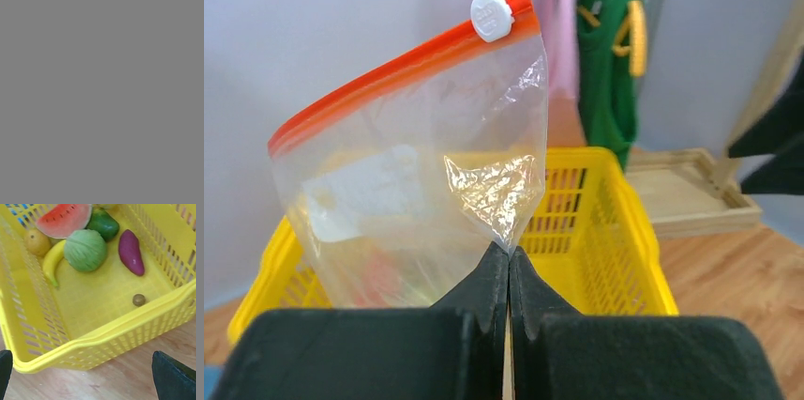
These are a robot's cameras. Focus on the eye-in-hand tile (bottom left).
**Distance between end-effector fingertips and the food at (85, 249)?
A. 41 centimetres
B. 78 centimetres**
A. 41 centimetres

